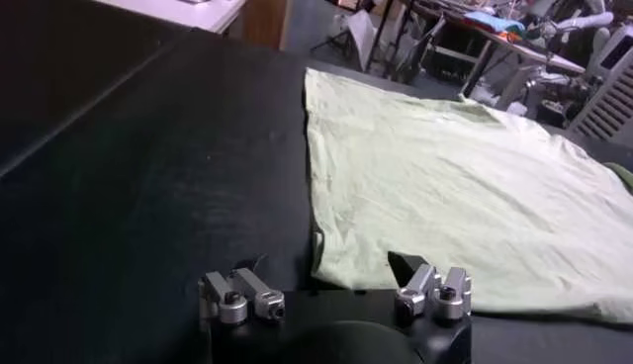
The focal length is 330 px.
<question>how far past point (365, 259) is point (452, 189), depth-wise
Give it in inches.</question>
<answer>5.0in</answer>
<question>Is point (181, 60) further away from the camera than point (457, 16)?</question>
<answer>No</answer>
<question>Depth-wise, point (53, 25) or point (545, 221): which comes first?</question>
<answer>Point (545, 221)</answer>
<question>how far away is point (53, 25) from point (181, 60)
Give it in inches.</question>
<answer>7.0in</answer>
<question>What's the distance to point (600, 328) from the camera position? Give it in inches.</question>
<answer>10.8in</answer>
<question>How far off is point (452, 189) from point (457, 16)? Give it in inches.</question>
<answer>76.5in</answer>
